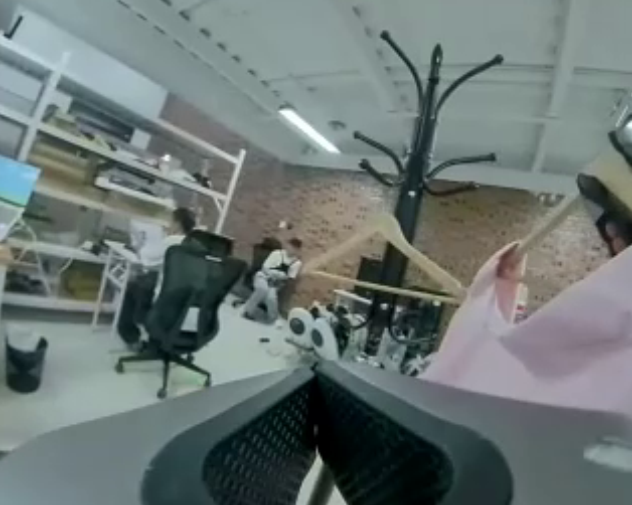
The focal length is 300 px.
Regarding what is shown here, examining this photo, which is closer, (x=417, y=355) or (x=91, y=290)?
(x=91, y=290)

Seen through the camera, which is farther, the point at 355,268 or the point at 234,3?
the point at 355,268

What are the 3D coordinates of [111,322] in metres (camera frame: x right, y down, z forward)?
(-1.682, 0.637, 2.268)

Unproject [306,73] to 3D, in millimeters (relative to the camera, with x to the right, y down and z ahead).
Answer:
(-83, -1759, 2668)

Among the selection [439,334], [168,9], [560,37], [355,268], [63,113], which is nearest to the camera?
[560,37]

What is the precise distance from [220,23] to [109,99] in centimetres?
117.1

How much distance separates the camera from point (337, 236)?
409.1 centimetres

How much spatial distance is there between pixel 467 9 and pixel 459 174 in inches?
84.57

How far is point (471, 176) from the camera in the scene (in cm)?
326.5

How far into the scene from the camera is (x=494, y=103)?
2.303 metres

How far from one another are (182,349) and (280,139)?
3262 mm

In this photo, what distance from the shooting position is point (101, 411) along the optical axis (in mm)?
1316

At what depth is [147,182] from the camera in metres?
2.671

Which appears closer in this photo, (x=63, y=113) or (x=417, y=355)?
(x=63, y=113)

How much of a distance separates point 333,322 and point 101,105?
8.933 ft

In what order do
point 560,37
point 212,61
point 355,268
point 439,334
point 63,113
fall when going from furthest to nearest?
point 355,268 > point 439,334 > point 212,61 > point 63,113 > point 560,37

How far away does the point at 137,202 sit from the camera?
2181 mm

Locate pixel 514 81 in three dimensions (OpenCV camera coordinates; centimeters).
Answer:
(159.7, -129.6, 193.0)

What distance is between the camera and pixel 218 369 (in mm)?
2267

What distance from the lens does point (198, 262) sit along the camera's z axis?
1663 mm

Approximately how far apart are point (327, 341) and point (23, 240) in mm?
2372

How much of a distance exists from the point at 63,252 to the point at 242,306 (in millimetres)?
2468

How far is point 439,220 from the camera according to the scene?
3.401 meters
